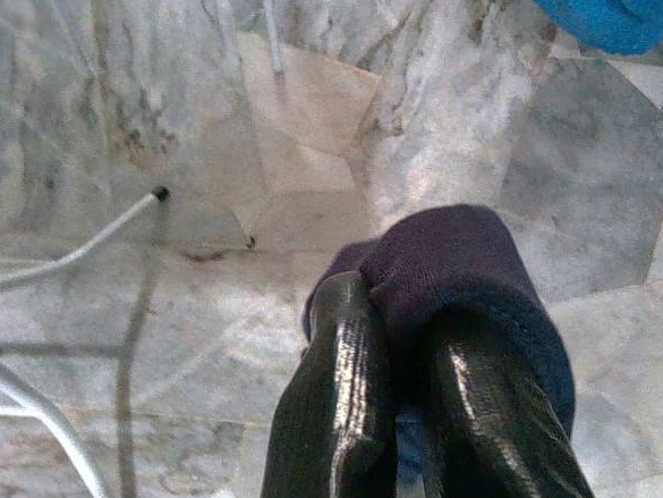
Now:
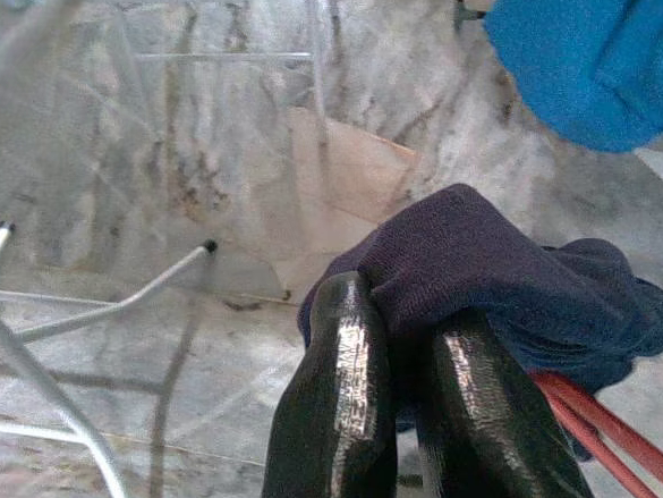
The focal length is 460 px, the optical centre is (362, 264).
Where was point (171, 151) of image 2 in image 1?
[106, 89]
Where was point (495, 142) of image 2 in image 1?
[468, 62]
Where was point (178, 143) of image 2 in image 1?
[114, 80]
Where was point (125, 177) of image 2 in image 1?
[55, 122]
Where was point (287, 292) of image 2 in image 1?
[251, 238]
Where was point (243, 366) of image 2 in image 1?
[209, 321]
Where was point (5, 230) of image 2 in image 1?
out of view
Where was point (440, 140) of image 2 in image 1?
[407, 62]
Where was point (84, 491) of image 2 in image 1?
[47, 466]
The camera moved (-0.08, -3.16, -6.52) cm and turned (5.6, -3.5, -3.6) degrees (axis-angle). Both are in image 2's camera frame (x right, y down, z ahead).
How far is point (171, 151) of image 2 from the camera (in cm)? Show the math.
Same point in image 1: (106, 89)
Lens distortion: small
Without the rotation = (106, 89) rotated by (-5.6, 3.5, 3.6) degrees = (158, 129)
Disparity in y = 129 - 151 = -22 px
Pixels from centre = 129 - 264 = -135 px
Depth = (focal length × move down - pixels from centre × move ahead) / disparity = (460 × (-3.16) - (-135) × (-6.52)) / (-22) = (-1453.6 - 880.2) / (-22) = -2333.8 / (-22) = 106.1 cm
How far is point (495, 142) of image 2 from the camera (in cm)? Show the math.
Same point in image 1: (468, 62)
Lens distortion: small
Without the rotation = (468, 62) rotated by (-5.6, 3.5, 3.6) degrees = (505, 118)
Disparity in y = 118 - 142 = -24 px
Pixels from centre = 118 - 264 = -146 px
Depth = (focal length × move down - pixels from centre × move ahead) / disparity = (460 × (-3.16) - (-146) × (-6.52)) / (-24) = (-1453.6 - 951.92) / (-24) = -2405.52 / (-24) = 100.2 cm
